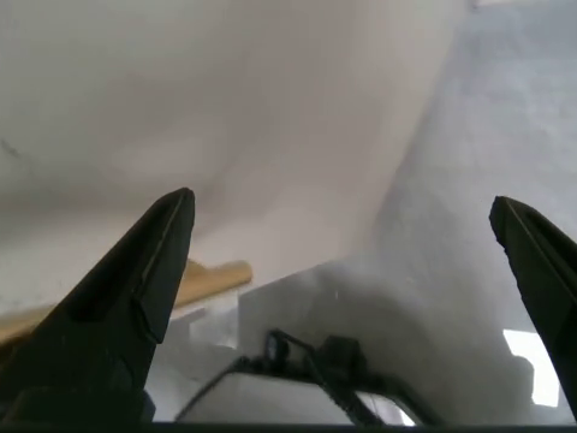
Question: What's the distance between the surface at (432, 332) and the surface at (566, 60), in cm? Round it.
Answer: 49 centimeters

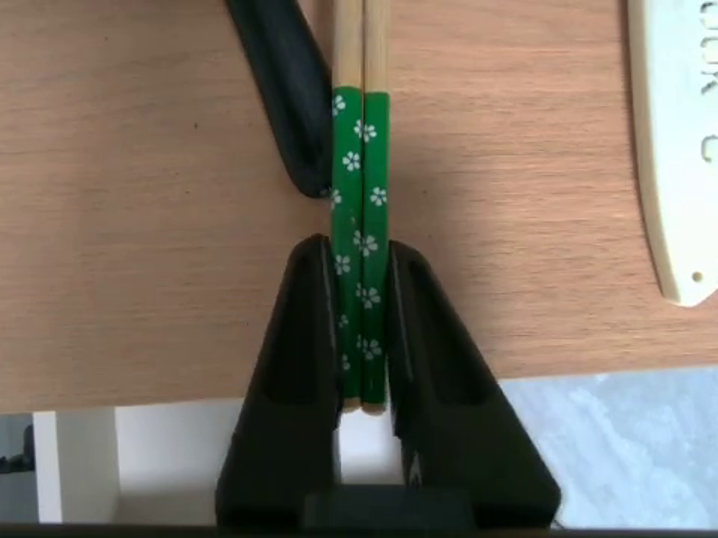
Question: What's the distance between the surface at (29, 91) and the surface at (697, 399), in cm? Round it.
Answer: 129 centimeters

